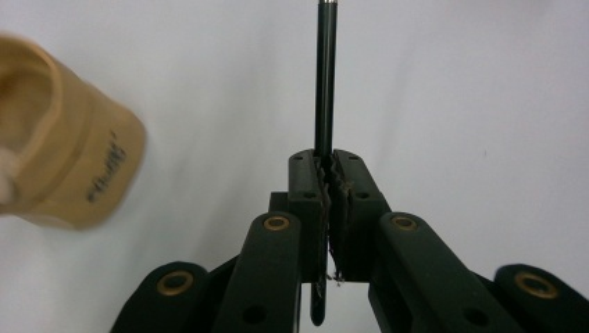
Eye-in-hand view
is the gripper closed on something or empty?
it's closed on a thin dark stick-like object.
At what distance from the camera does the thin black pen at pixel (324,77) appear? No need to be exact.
0.10 m
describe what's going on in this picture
a black robot gripper is holding a thin, dark, pen-like object over a plain pale surface. off to the left there's a tan cup-like container with some dark writing on its side, partly cut off by the edge of the photo.
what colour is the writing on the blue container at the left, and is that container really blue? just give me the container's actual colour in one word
tan
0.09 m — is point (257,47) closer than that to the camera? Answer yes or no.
No
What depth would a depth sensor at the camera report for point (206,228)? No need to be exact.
0.19 m
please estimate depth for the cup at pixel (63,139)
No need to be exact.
0.13 m
